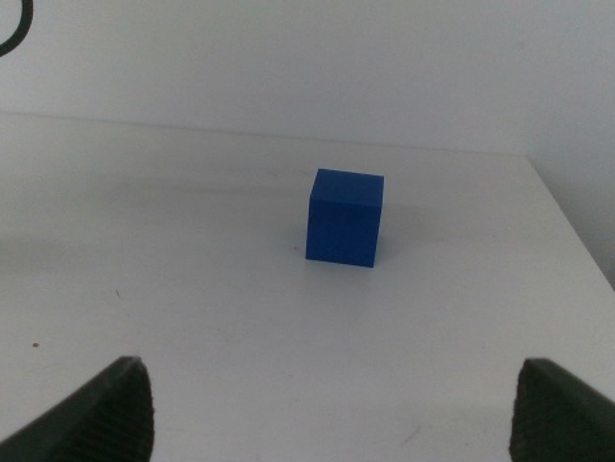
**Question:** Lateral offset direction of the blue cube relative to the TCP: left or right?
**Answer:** right

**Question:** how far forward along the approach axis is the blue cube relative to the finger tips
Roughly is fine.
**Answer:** roughly 0.31 m

